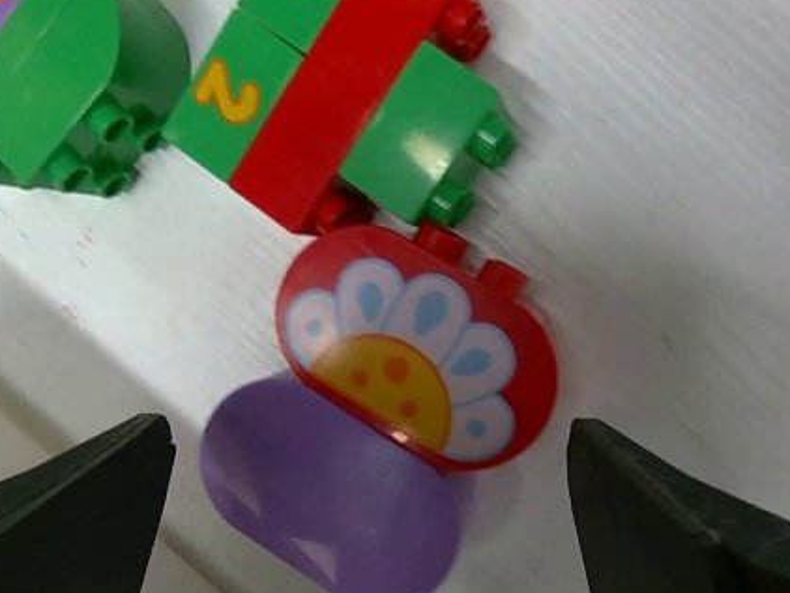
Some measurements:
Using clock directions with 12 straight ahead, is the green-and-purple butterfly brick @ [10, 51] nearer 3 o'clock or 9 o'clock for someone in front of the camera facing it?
3 o'clock
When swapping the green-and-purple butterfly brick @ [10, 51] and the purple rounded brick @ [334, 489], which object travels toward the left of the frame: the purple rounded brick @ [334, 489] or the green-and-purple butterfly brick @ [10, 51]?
The purple rounded brick
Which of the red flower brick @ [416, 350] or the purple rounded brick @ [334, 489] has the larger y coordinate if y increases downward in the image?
The purple rounded brick
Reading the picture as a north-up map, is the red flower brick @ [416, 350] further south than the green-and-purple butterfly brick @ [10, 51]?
Yes
